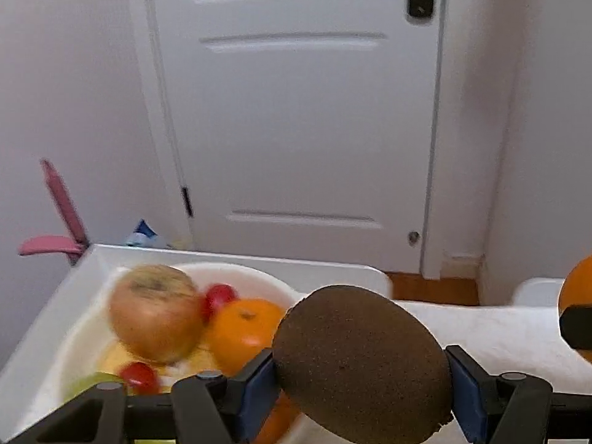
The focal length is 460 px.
**Question:** Is the brown kiwi less broad than 1.2 inches?
[1] No [2] Yes
**Answer:** 1

**Question:** If the robot picked up the white bowl @ (83,347), which horizontal direction would it need to carry it to reach the brown kiwi?
[1] right [2] left
**Answer:** 1

**Question:** Depth from the camera, the white bowl @ (83,347) as reference: is the brown kiwi farther or closer?
[1] closer [2] farther
**Answer:** 1

